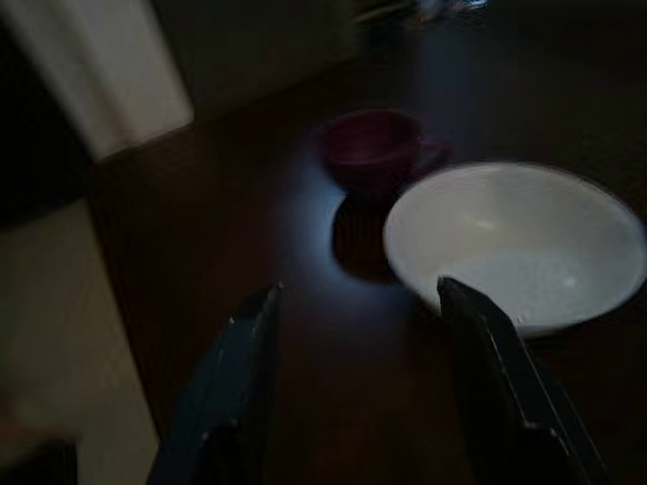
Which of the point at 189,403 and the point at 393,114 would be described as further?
the point at 393,114

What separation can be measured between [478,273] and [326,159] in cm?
14.3

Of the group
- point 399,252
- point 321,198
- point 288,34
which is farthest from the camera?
point 288,34

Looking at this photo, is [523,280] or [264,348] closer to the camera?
[264,348]

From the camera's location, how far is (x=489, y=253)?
0.292 metres

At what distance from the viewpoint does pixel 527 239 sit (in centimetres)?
28.9

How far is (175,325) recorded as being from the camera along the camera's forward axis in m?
0.285

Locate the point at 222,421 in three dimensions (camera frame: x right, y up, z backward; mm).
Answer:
(-16, -28, -63)

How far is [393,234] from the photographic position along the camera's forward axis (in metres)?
0.266

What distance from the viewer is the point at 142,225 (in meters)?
0.385

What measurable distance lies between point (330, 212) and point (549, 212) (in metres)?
0.165

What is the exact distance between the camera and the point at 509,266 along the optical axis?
28.1cm

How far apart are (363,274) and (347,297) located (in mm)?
22

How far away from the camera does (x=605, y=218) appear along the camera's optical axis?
25.2 centimetres

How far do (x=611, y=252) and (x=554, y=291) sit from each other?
38 mm

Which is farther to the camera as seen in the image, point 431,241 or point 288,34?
point 288,34

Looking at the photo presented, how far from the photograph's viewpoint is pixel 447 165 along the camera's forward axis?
1.201 feet

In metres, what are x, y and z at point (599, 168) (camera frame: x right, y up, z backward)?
(0.212, 0.056, -0.322)

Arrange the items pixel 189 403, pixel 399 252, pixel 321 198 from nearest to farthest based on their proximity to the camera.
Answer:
1. pixel 189 403
2. pixel 399 252
3. pixel 321 198

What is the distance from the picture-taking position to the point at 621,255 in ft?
0.768

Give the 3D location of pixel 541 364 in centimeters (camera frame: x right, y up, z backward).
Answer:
(3.8, -2.2, -7.3)

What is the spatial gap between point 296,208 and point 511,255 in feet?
0.579

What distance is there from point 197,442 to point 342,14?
0.993 metres
